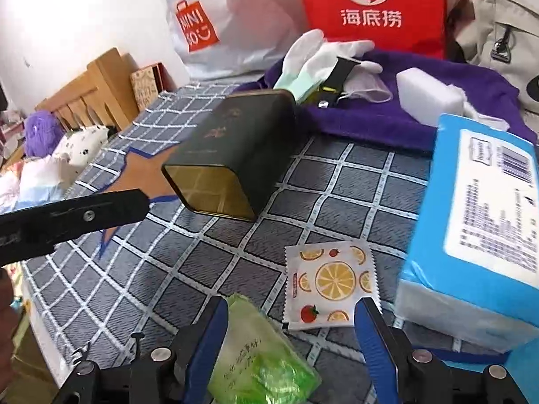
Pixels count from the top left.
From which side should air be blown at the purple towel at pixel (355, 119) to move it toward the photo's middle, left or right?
Right.
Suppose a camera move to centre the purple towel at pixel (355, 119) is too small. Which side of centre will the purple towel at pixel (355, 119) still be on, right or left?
Right.
